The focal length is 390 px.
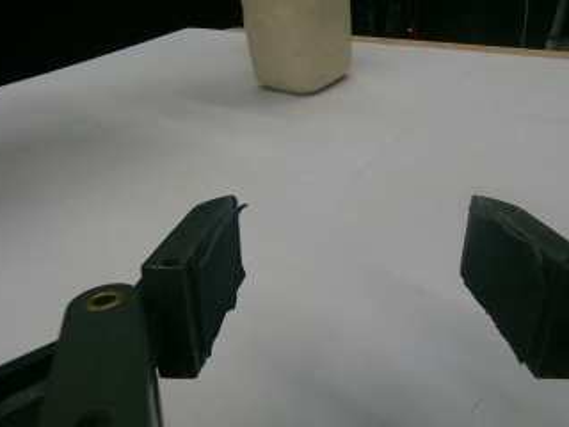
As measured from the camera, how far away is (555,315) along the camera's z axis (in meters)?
0.066

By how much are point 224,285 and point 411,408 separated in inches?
3.25

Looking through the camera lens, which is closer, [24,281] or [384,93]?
[24,281]

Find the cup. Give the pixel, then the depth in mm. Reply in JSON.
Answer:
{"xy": [297, 43], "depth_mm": 327}

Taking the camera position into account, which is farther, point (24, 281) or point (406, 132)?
point (406, 132)

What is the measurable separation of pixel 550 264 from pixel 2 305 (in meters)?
0.227

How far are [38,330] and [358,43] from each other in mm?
454

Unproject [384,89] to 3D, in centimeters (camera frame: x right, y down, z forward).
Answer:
(9.3, -11.4, 35.0)

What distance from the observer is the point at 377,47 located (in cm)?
46.6

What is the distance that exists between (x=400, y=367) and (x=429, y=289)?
4.0 centimetres

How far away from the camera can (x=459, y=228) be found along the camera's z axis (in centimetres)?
18.8

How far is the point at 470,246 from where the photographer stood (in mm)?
94

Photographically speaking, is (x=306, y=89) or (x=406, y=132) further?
(x=306, y=89)

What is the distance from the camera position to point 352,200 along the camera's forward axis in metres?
0.221

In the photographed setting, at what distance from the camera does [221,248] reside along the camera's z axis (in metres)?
0.086

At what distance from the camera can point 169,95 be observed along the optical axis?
1.353 ft

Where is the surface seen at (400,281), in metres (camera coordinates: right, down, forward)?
(0.052, 0.030, 0.168)

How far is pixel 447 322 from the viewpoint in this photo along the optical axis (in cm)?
14.7
